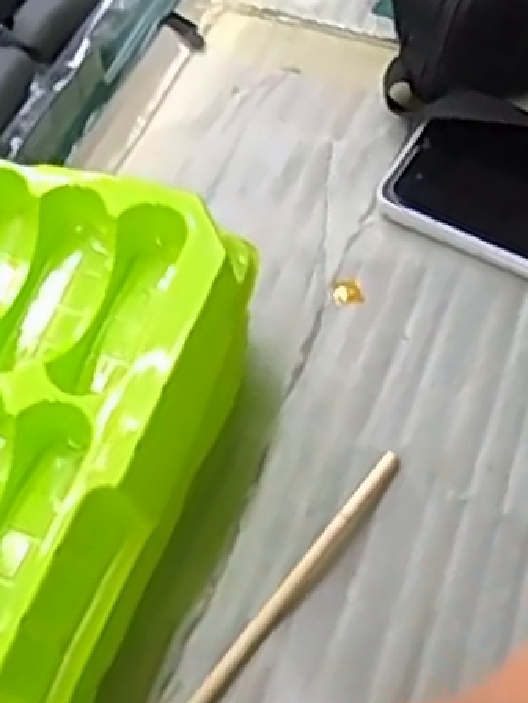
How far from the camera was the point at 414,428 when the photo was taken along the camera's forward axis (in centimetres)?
39.2

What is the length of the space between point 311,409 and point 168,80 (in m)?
0.19

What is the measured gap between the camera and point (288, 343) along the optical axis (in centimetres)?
42.1

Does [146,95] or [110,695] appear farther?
[146,95]

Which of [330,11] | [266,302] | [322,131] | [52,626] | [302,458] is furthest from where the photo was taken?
[330,11]

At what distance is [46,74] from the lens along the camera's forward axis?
47.7 centimetres

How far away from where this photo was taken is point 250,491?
1.277 ft

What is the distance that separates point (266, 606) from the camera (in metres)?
0.36

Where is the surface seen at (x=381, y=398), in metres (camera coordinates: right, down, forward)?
(0.044, 0.017, 0.402)

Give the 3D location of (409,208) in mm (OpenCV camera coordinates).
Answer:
(61, -60, 438)

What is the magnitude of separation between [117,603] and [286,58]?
0.908ft

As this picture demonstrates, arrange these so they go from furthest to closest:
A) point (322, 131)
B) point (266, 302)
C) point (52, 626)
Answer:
point (322, 131), point (266, 302), point (52, 626)

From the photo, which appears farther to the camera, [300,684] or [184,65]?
[184,65]

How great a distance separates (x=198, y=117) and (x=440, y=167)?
119 millimetres

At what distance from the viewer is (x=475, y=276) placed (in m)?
0.43

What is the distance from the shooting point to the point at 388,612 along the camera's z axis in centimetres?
36.0

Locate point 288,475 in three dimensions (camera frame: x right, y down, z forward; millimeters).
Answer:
(9, 44, 389)

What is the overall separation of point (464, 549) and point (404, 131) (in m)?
0.19

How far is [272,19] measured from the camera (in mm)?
523

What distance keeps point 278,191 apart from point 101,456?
17.6cm

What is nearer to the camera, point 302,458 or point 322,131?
point 302,458

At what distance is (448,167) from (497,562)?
0.569 ft

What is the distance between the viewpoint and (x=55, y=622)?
322 millimetres
